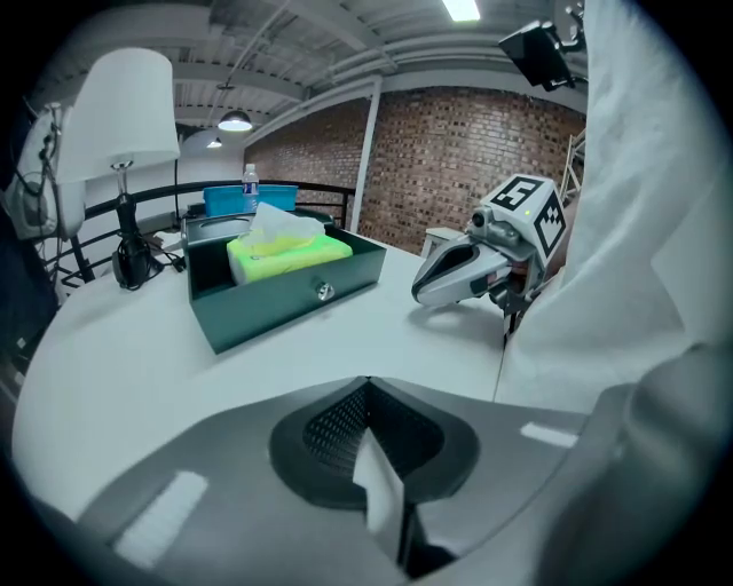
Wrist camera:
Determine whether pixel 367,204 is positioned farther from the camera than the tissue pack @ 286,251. yes
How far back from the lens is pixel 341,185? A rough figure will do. Looks like 2363 millimeters.
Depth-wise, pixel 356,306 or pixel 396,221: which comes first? Pixel 356,306 is closest.
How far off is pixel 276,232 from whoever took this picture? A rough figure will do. Estimated at 163 millimeters.
